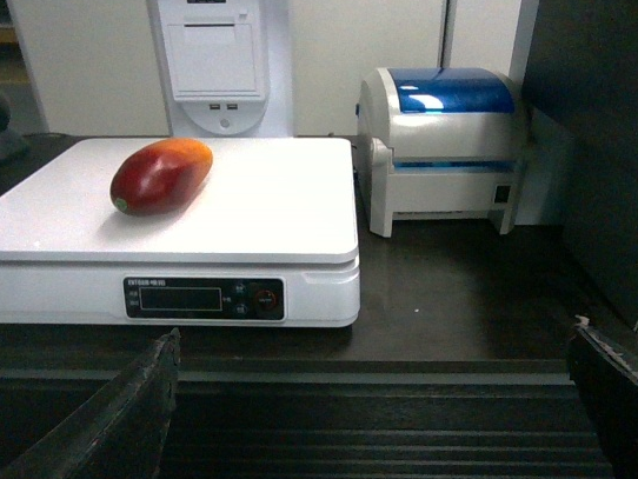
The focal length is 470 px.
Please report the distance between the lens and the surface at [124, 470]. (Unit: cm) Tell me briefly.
It's about 7.7 cm away.
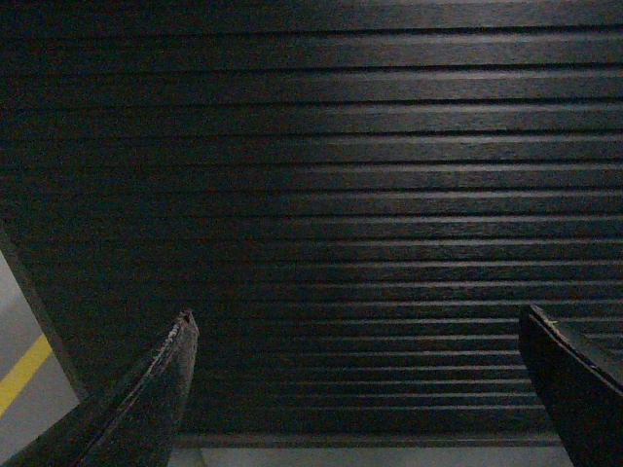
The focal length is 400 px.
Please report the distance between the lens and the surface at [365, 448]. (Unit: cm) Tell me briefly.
It's about 49.3 cm away.
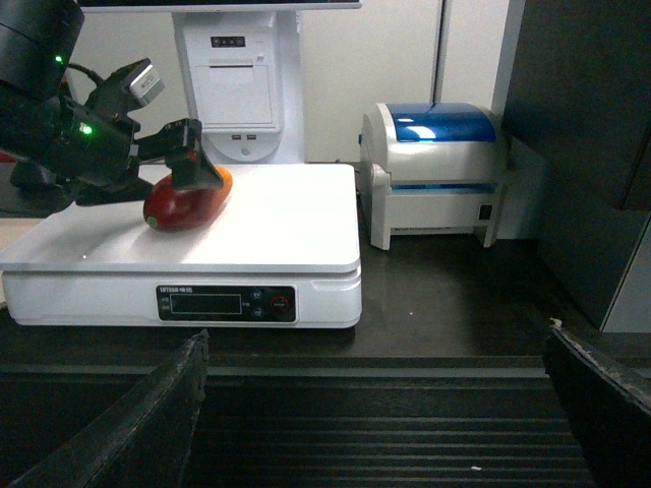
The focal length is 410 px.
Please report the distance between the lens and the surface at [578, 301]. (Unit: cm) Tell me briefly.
It's about 45.9 cm away.
